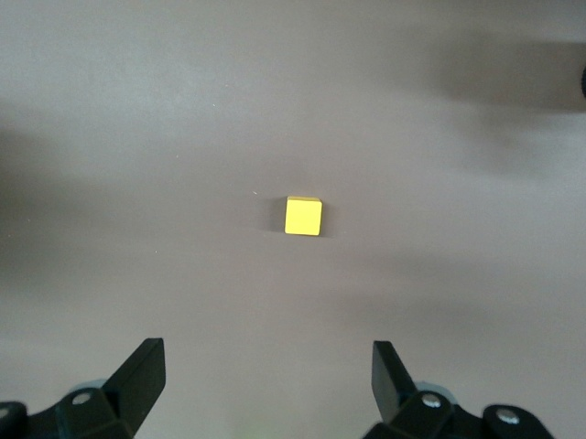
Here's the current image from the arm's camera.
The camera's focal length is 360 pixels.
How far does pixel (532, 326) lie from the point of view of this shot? ~58.3 centimetres
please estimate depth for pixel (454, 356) ~59.5 centimetres
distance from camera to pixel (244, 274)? ~57.5 centimetres
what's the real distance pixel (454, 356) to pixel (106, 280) ~59.5 centimetres
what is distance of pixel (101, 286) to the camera ~58.2 centimetres
